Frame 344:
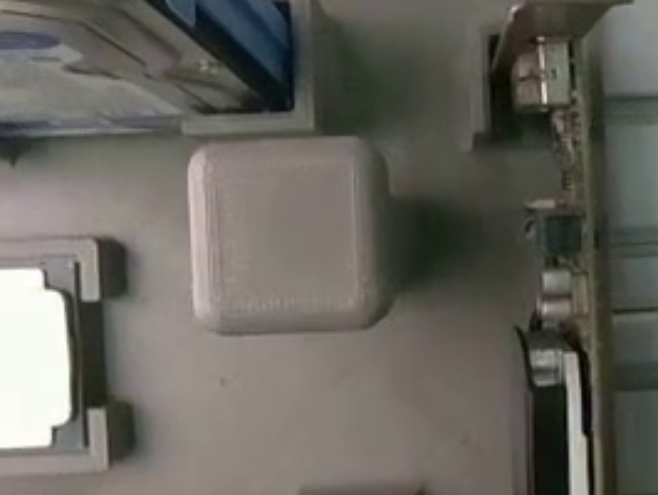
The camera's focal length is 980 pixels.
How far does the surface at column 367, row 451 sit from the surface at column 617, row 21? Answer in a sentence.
The Euclidean distance from the surface at column 617, row 21 to the surface at column 367, row 451 measures 6 inches.
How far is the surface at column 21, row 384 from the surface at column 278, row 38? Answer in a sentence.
As the crow flies, the surface at column 21, row 384 to the surface at column 278, row 38 is 5 inches.
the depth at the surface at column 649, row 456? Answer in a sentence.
From the look of it, the surface at column 649, row 456 is 11 inches from the camera.
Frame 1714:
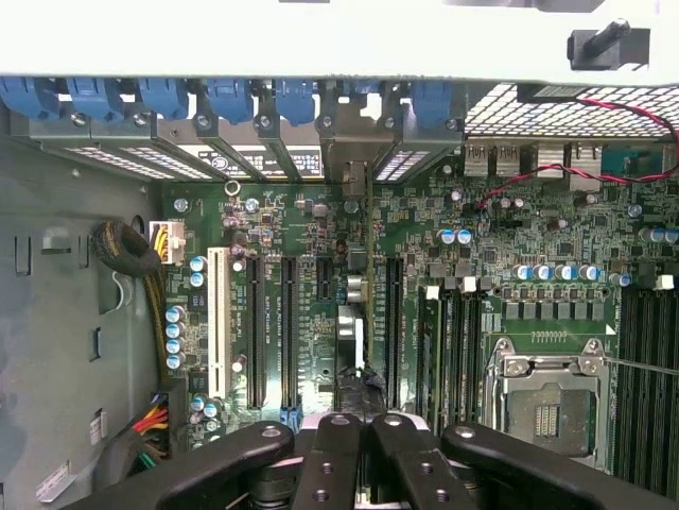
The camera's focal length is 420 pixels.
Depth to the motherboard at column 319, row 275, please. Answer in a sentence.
Measured from the camera, the motherboard at column 319, row 275 is 10 inches away.
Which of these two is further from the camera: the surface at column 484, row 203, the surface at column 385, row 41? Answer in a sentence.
Of the surface at column 484, row 203 and the surface at column 385, row 41, the camera is farther from the surface at column 484, row 203.
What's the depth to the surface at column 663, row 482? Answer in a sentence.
Looking through the camera, the surface at column 663, row 482 is about 10 inches away.
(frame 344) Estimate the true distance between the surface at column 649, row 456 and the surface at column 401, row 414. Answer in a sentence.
Measured point to point, the surface at column 649, row 456 and the surface at column 401, row 414 are 3 inches apart.
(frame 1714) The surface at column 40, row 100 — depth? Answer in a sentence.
The distance between the lens and the surface at column 40, row 100 is 5 inches.
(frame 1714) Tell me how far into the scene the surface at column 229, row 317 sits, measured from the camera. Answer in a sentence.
The surface at column 229, row 317 lies at roughly 10 inches from the camera.
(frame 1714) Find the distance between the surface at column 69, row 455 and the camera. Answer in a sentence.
The range from the camera to the surface at column 69, row 455 is 7 inches.
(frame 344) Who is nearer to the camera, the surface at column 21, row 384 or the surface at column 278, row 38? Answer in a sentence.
Of the surface at column 21, row 384 and the surface at column 278, row 38, the camera is closer to the surface at column 278, row 38.
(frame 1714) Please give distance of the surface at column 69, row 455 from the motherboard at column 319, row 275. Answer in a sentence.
Measured in 3D, the distance from the surface at column 69, row 455 to the motherboard at column 319, row 275 is 6 inches.
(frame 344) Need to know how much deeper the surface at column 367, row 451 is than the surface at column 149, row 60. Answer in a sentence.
Relative to the camera, the surface at column 367, row 451 is deeper than the surface at column 149, row 60 by 3 inches.
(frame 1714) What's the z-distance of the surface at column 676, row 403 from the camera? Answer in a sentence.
In camera coordinates, the surface at column 676, row 403 has a depth of 10 inches.
